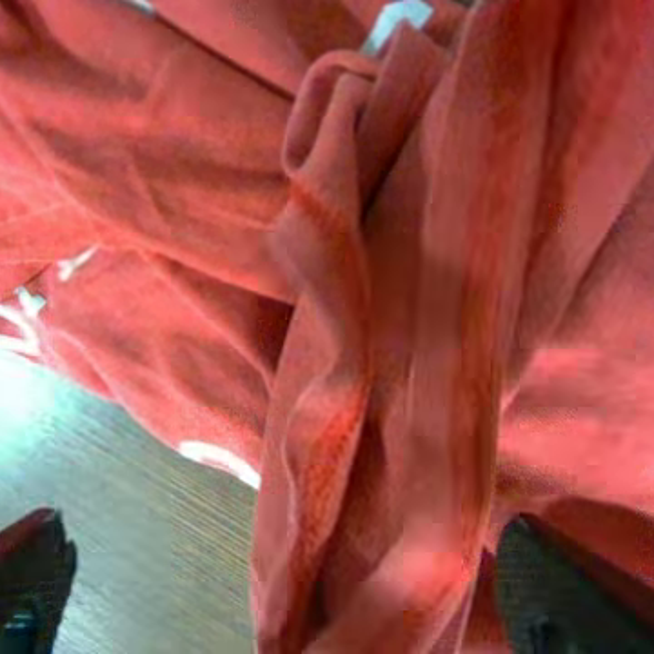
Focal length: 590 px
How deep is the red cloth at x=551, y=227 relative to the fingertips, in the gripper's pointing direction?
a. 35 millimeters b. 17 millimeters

a

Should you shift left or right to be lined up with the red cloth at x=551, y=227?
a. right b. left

a

